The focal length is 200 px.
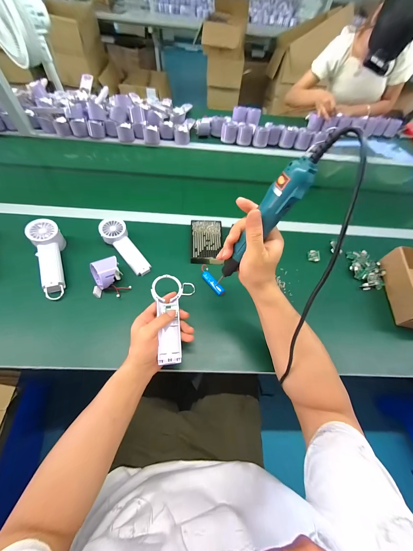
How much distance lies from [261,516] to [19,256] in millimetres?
847

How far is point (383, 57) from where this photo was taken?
0.830 meters

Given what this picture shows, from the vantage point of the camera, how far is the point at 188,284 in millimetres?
491

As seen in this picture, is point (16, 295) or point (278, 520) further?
point (16, 295)

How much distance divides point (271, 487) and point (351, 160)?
64.65 inches

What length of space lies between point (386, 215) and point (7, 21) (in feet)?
7.939

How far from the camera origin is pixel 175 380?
25.09 inches

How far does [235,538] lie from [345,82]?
1.755m

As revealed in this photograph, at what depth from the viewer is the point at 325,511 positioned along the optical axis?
222 mm

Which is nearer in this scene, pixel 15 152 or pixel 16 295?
pixel 16 295

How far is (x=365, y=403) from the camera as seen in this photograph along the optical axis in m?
1.070

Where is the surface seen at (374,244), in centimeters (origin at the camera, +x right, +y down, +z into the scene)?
(73.8, -13.6, 88.3)

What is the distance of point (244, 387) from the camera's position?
0.543m

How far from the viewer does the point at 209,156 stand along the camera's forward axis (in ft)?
2.999

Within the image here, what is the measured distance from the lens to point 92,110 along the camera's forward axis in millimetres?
780

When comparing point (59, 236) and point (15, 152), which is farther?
point (15, 152)

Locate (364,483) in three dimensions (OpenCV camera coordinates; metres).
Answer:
(0.180, 0.237, 0.229)

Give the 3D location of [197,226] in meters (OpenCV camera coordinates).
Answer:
(-0.026, -0.141, 0.577)

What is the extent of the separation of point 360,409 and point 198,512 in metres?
1.214

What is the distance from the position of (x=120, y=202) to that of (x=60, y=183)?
0.282m

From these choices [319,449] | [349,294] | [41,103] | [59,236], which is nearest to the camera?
[319,449]

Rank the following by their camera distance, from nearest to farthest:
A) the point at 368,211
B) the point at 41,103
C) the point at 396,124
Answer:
the point at 41,103
the point at 396,124
the point at 368,211

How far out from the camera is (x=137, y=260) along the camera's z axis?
507mm
